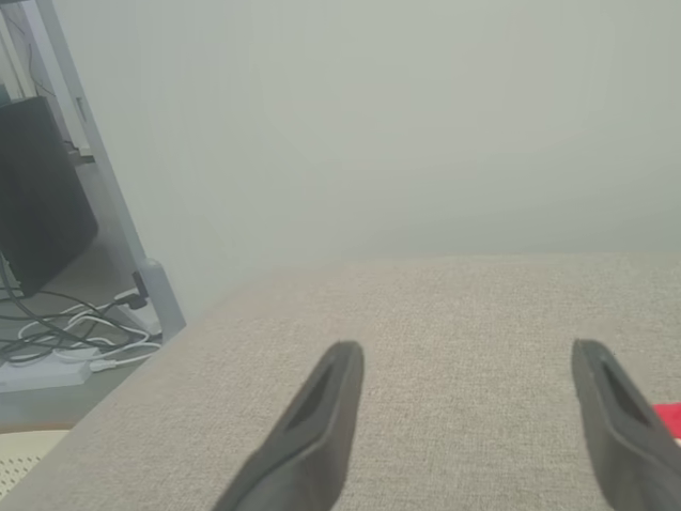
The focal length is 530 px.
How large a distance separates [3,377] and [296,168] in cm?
83.2

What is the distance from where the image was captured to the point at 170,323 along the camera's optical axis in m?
1.019

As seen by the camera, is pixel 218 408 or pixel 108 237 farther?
pixel 108 237

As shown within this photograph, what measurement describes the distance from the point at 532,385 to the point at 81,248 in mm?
1708

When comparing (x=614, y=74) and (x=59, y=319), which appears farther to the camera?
(x=59, y=319)

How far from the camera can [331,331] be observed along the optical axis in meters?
0.386

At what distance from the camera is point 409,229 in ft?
2.513

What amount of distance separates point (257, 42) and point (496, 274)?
477 mm

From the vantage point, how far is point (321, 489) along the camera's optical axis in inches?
3.13

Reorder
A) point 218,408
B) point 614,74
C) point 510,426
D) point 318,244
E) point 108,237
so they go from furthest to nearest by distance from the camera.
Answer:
1. point 108,237
2. point 318,244
3. point 614,74
4. point 218,408
5. point 510,426

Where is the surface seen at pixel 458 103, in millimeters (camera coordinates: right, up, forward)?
(148, 196, 665)

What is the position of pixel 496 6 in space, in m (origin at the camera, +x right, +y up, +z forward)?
(0.180, 0.294, 0.603)

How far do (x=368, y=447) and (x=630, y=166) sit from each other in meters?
0.546

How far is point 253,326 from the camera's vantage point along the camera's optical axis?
42.5 cm

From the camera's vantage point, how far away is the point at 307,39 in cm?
69.7

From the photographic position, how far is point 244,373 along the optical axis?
36.3cm

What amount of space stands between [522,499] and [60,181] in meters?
1.749

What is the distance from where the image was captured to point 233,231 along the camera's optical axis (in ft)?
2.861

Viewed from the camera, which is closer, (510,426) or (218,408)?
(510,426)

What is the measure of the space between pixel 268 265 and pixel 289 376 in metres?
0.542

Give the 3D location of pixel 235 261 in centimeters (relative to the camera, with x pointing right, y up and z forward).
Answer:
(-16.1, -1.1, 90.2)

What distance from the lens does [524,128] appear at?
648 mm

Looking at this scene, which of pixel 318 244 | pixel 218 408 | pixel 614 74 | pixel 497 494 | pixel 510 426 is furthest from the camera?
pixel 318 244
